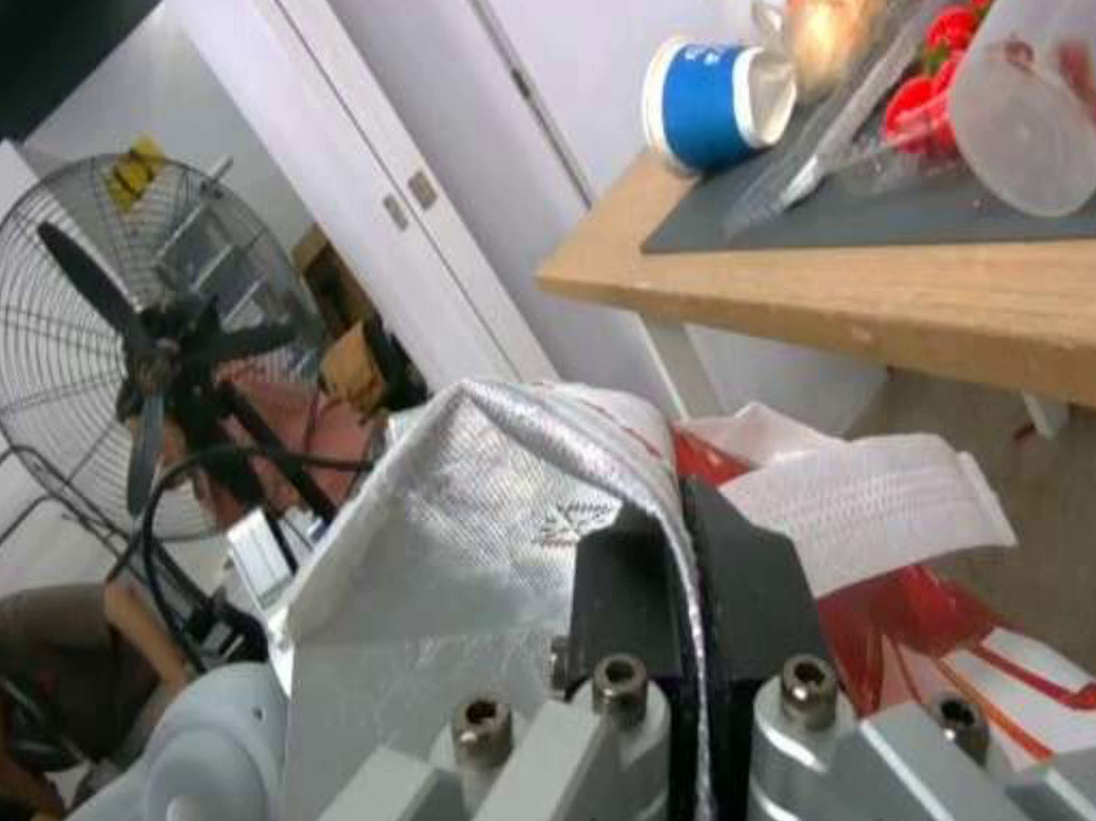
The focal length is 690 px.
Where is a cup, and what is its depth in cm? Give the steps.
Position in the image: (714, 101)
Edges: (643, 101), (788, 120)
Size in pixels = sqrt((788 - 643)**2 + (120 - 101)**2) = 146 px
Real size ~ 12.2 cm
Depth = focal length * real size / size in pixels = 690 * 12.2 / 146 = 57.7 cm
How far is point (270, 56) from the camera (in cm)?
104.3
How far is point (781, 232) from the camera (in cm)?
42.3
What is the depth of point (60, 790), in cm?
182.4
